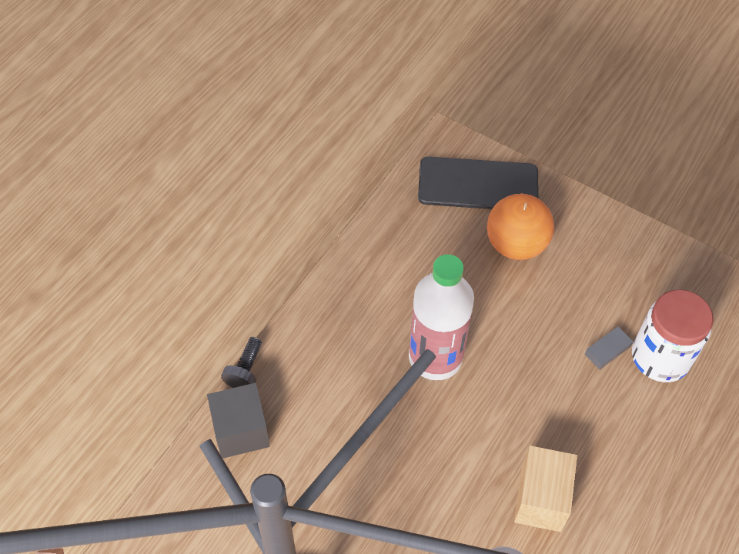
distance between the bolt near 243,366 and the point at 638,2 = 63.3 inches.
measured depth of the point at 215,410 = 43.3 inches.
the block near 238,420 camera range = 43.1 inches.
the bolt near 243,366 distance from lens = 45.6 inches.
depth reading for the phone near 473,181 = 51.9 inches.
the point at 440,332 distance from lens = 42.7 inches.
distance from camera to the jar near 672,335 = 43.3 inches.
